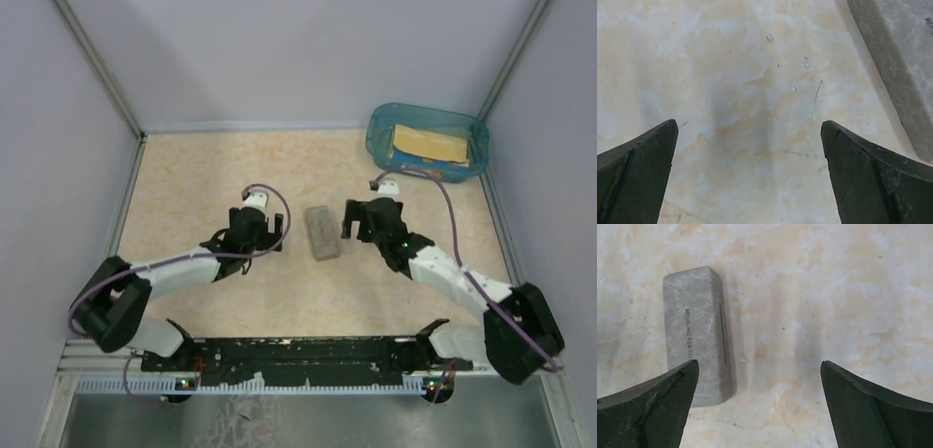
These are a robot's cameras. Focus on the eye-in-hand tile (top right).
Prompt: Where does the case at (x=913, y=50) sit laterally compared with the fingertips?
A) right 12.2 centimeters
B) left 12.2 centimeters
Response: A

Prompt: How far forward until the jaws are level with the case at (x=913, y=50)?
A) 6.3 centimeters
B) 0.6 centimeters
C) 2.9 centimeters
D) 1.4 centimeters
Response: A

